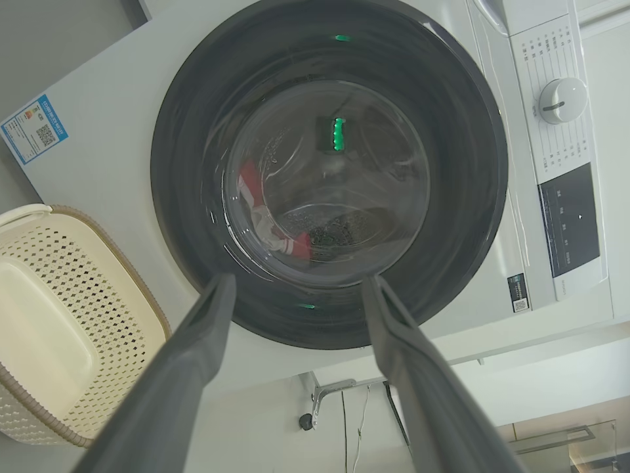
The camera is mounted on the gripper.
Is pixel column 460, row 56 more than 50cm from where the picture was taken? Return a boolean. false
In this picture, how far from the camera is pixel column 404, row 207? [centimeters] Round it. around 48cm
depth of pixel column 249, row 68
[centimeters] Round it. around 41cm
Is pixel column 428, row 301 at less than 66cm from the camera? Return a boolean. true
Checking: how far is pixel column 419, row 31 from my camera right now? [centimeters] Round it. around 36cm
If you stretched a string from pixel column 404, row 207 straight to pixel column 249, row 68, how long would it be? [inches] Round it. around 11in
